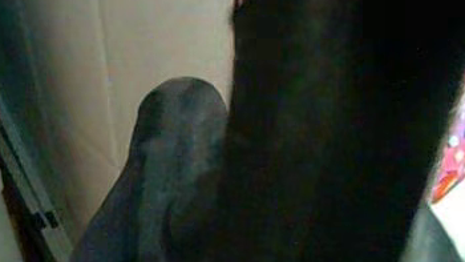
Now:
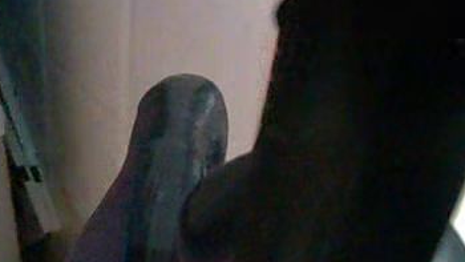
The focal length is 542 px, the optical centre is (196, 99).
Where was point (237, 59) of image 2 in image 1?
hidden
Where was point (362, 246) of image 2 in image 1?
on the gripper
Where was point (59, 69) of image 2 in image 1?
[54, 117]
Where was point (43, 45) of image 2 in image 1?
[37, 94]
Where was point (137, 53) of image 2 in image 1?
[117, 96]
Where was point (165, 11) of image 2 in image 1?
[134, 53]
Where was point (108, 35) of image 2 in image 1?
[89, 80]
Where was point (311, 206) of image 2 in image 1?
on the gripper
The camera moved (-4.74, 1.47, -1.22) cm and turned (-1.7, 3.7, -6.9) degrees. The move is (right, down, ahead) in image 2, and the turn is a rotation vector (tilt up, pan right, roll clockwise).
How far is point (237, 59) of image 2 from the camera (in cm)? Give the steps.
Same point in image 1: hidden, so can't triangulate
Depth by eye ≈ 38.9 cm
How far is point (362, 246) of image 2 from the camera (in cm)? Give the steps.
Same point in image 1: it moves with the camera, so can't triangulate
Depth by eye ≈ 5.4 cm
